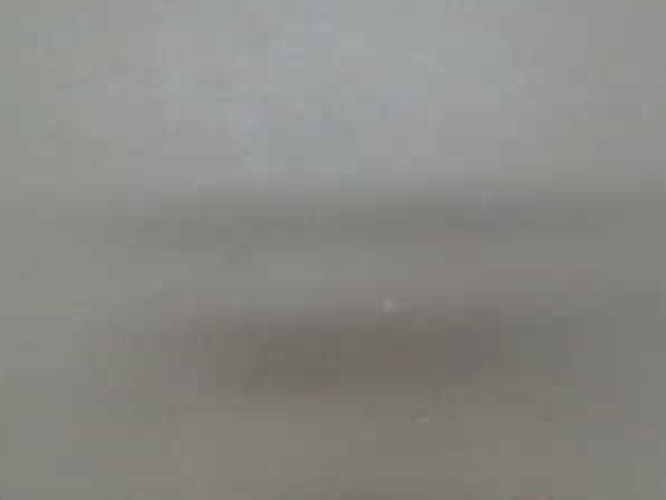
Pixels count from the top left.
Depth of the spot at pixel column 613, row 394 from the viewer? Approx. 564 mm.
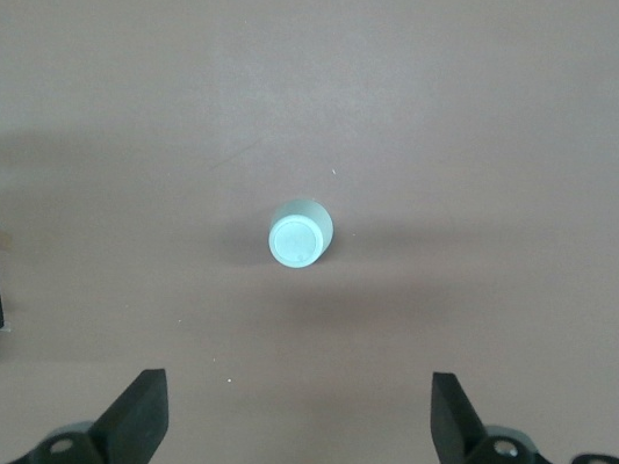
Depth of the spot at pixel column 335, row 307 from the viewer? Approx. 565 mm.
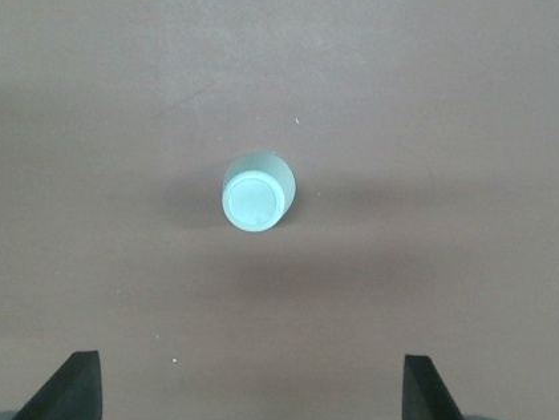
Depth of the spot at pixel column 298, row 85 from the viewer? Approx. 521 mm.
